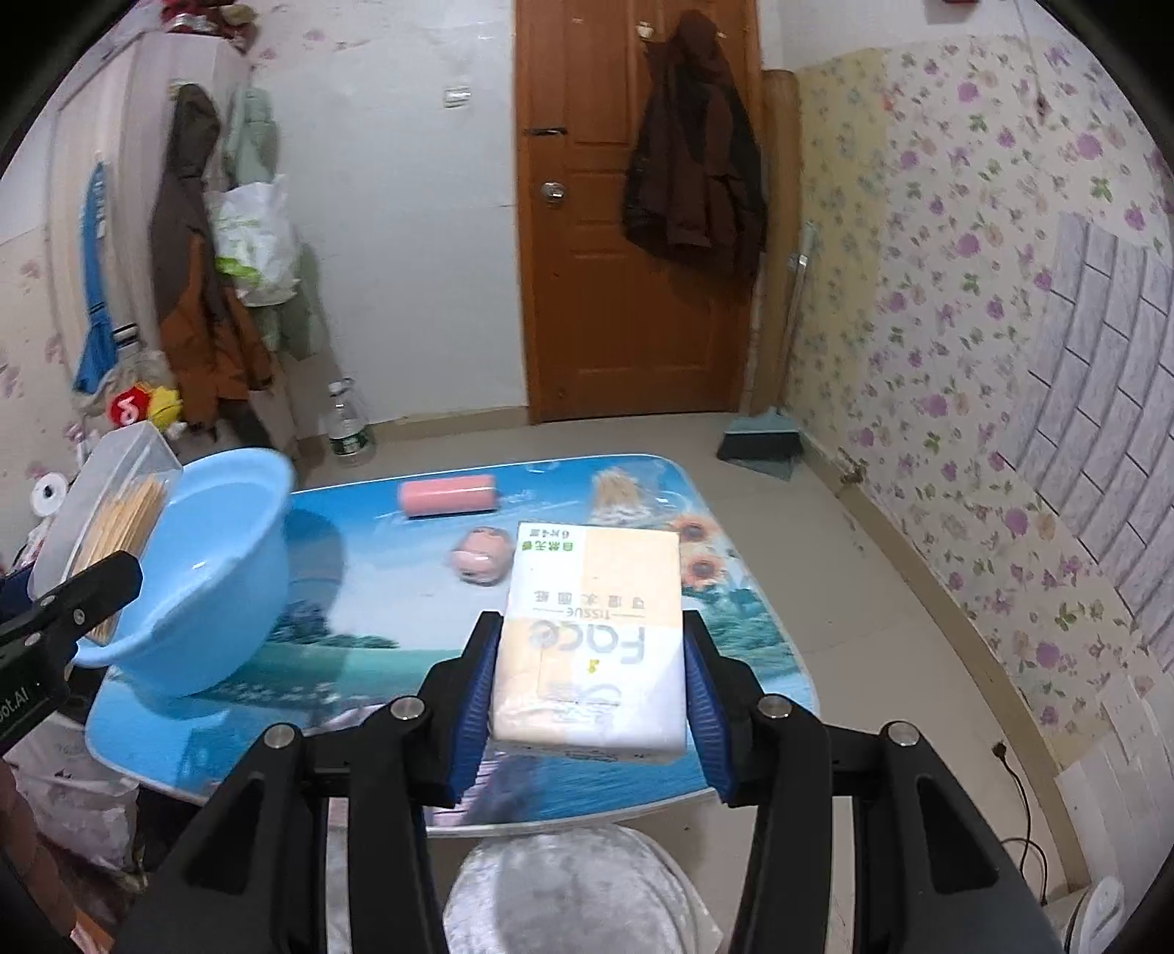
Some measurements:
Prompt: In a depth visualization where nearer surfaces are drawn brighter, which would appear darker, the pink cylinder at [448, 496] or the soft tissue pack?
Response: The pink cylinder.

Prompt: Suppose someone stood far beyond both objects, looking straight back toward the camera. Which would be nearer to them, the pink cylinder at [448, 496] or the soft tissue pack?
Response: The pink cylinder.

